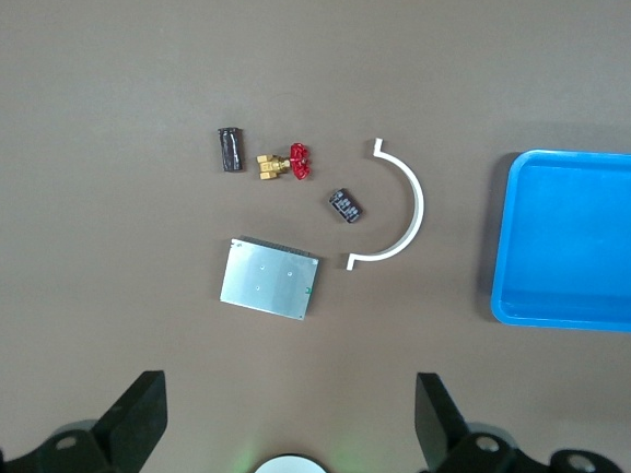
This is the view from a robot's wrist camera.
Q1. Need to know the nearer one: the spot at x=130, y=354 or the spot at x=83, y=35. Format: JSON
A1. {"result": "spot at x=83, y=35"}

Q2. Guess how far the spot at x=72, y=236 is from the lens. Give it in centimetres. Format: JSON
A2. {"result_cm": 66.4}

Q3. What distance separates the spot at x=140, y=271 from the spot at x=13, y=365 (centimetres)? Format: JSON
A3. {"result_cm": 28.2}

